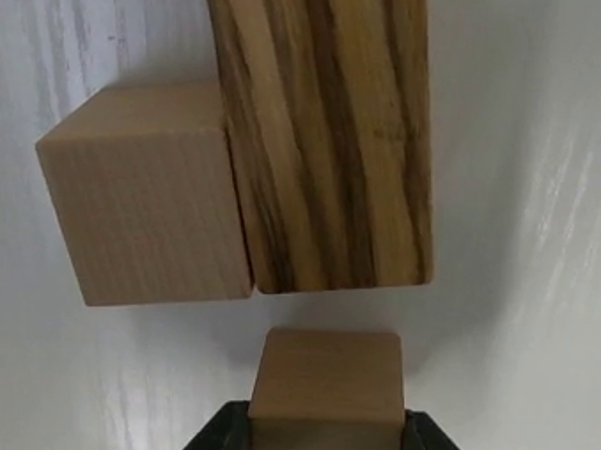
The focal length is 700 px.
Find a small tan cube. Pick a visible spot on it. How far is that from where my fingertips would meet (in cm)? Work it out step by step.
Where the fingertips would meet: at (322, 429), depth ≈ 14.9 cm
Small tan cube: at (328, 403), depth ≈ 13.4 cm
Forward = object depth - fingertip depth = 13.4 - 14.9 = -1.5 cm
Right of the fingertips ≈ 0.1 cm
Down from the fingertips ≈ -0.7 cm
Total distance = sqrt(forward^2 + right^2 + down^2) = sqrt((-1.5)^2 + 0.1^2 + (-0.7)^2) = 1.7 cm
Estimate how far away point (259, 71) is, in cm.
9.5
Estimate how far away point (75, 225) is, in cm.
11.0
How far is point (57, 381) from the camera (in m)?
0.17
